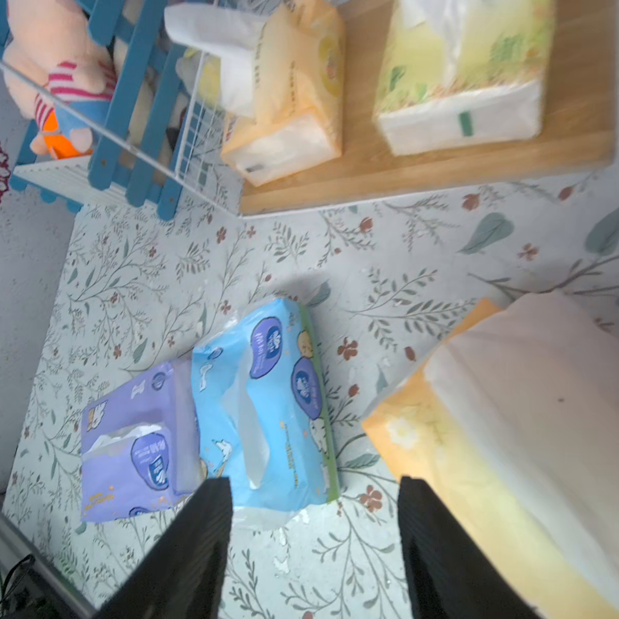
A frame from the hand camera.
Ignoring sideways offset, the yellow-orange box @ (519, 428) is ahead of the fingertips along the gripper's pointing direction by 1.8 inches.
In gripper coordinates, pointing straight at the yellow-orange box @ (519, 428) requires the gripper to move down.
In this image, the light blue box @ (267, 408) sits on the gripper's left.
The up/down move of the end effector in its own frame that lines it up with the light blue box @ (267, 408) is 3.1 inches down.
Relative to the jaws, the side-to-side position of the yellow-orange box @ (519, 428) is 3.4 inches right.
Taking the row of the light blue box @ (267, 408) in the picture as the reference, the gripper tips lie below it.
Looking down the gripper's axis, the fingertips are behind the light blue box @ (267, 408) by 4.8 inches.
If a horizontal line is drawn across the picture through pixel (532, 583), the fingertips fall above it.
